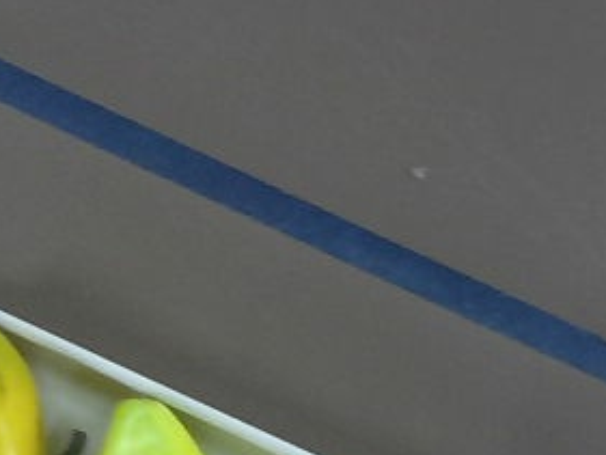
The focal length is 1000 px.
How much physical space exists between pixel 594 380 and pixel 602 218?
0.133ft

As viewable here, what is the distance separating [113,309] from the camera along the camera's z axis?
0.25m

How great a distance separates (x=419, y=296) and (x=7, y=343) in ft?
0.33

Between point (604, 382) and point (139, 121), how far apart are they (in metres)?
0.13

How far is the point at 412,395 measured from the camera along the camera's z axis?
25.1cm

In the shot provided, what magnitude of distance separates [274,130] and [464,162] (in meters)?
0.05

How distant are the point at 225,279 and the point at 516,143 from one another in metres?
0.08

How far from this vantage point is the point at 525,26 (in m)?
0.26

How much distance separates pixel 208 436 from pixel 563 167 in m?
0.11

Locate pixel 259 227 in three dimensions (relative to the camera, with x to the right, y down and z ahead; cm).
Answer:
(-1.1, 0.0, 25.3)

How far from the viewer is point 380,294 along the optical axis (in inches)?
9.96

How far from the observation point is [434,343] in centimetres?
25.3

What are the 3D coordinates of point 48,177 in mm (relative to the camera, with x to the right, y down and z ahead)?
(-64, -13, 250)

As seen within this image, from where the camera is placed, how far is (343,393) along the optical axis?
25.0cm

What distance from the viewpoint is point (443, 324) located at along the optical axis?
253 millimetres

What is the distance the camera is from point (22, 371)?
0.731ft

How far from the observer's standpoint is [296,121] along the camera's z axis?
0.26m

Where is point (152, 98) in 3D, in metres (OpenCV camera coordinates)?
(-0.038, -0.033, 0.254)
